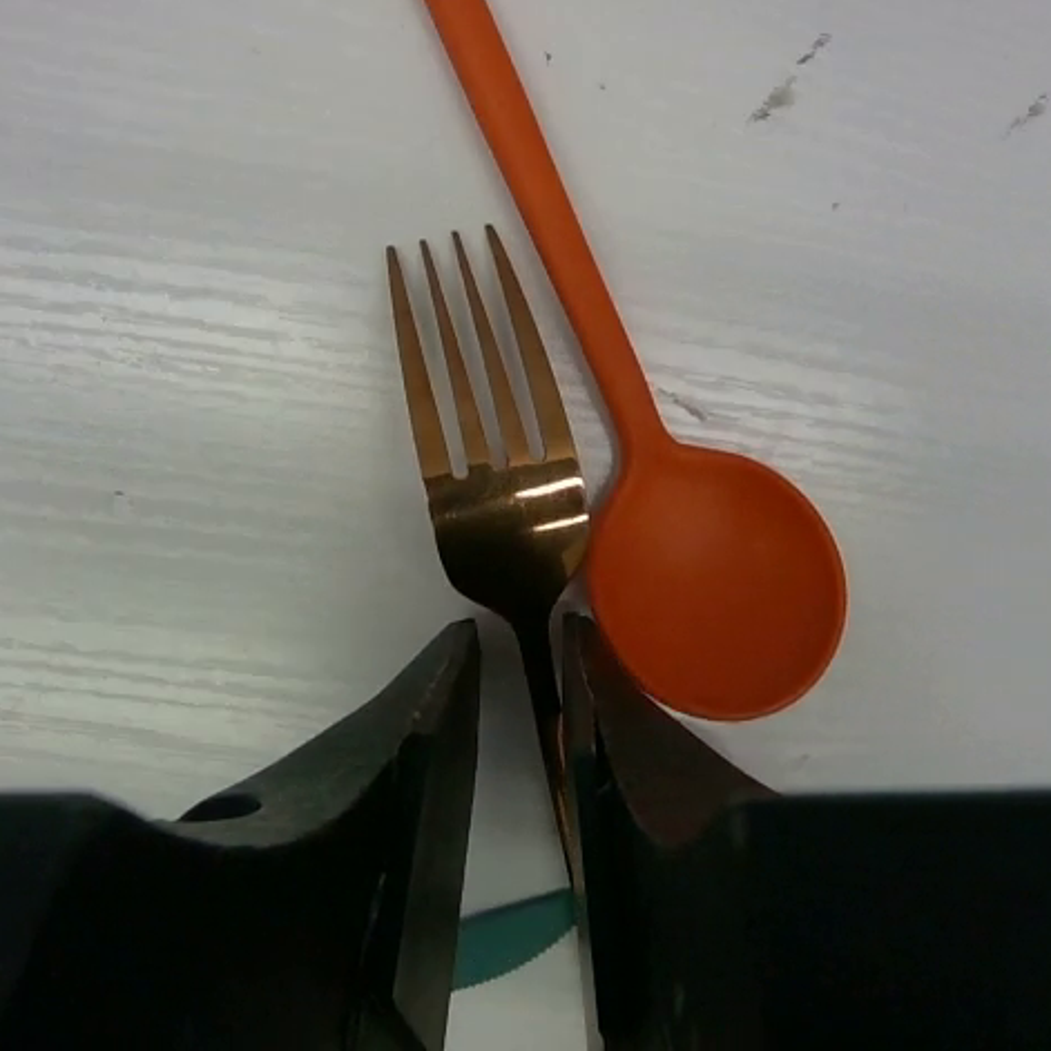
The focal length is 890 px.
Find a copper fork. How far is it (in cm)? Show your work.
Pixel: (509, 525)
Opposite edges: (444, 567), (586, 536)
Apparent size = √((586 - 444)² + (567 - 536)²) = 145 px
Real size ≈ 2.3 cm
Depth = focal length × real size / apparent size = 890 × 2.3 / 145 = 14.1 cm
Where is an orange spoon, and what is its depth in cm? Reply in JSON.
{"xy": [712, 561], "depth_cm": 14.3}
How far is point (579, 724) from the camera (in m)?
0.104
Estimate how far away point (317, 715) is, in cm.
15.0
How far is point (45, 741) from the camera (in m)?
0.146
